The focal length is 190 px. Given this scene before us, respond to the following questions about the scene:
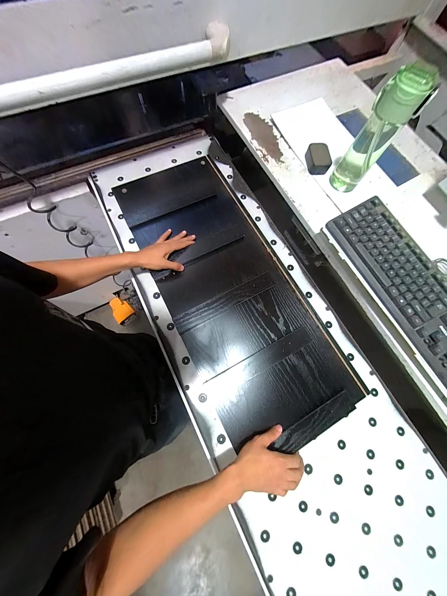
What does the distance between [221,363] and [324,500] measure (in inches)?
14.68

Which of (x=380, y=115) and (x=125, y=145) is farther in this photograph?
(x=125, y=145)

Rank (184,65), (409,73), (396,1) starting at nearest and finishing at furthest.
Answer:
(409,73), (184,65), (396,1)

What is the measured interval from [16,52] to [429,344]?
111.5 centimetres

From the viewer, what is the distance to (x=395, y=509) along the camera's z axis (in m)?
0.425

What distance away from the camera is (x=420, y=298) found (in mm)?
401

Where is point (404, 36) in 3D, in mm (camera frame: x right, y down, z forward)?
(745, -1079, 787)

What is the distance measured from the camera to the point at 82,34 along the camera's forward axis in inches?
15.49

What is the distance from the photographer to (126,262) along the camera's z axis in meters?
0.474

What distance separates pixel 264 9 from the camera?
563 mm

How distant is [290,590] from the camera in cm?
38.1

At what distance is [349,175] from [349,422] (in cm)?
64.6

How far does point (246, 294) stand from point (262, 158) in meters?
0.409

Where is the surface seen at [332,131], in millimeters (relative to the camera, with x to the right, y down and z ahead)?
(358, -544, 625)

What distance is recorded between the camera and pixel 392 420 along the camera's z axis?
0.481m

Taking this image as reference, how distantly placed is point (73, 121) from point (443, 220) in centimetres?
117.6

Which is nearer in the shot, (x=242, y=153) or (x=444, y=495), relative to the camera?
(x=444, y=495)

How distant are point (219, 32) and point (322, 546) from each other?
3.993ft

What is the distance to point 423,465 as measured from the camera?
1.476 feet

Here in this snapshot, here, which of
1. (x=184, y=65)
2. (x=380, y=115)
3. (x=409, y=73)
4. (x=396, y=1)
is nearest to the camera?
(x=409, y=73)

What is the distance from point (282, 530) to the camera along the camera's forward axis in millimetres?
408

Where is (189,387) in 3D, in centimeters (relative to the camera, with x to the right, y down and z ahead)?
(-8.5, 22.6, 48.3)

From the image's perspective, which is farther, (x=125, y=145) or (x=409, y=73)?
(x=125, y=145)
